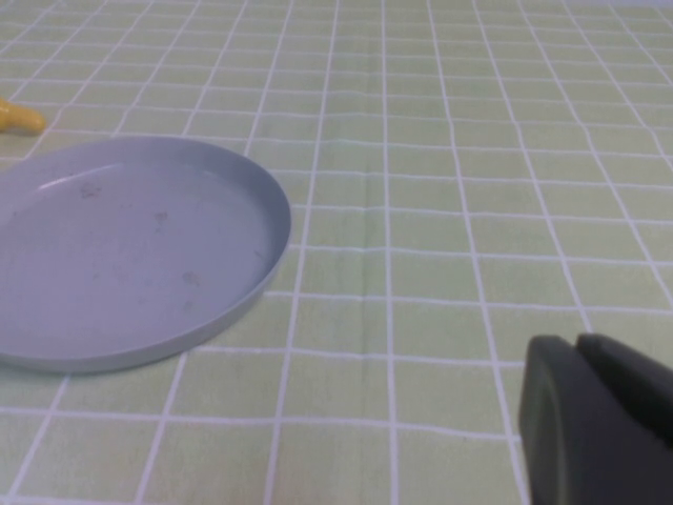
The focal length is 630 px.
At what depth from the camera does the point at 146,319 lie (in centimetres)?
32.0

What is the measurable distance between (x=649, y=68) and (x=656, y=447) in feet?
2.03

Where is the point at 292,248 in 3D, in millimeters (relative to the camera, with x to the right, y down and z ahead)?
(-20, -6, 369)

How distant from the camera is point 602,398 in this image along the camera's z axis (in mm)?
91

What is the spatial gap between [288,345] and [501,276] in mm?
131

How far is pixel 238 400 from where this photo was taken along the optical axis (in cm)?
28.3

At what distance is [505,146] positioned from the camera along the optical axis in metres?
0.47

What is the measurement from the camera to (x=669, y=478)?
0.07m

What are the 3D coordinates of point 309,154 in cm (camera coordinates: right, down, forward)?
(-1.3, -7.6, 45.5)

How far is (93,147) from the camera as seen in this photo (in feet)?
1.38

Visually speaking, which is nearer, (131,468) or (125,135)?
(131,468)

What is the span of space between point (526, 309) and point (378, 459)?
127 mm

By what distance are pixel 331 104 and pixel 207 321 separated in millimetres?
276

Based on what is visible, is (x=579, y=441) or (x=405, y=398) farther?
(x=405, y=398)

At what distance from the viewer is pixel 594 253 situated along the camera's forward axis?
1.246ft

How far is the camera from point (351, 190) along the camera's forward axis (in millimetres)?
419

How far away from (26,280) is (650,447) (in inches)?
12.97

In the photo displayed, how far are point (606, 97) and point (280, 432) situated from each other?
16.97 inches

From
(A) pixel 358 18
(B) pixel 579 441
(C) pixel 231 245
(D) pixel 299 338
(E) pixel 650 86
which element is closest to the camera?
(B) pixel 579 441

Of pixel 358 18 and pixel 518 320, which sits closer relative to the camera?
pixel 518 320

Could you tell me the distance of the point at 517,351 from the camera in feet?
1.04

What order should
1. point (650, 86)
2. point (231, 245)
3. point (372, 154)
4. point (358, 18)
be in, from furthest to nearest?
point (358, 18) → point (650, 86) → point (372, 154) → point (231, 245)

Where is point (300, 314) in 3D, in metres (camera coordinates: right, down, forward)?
(-0.014, 0.028, 0.327)
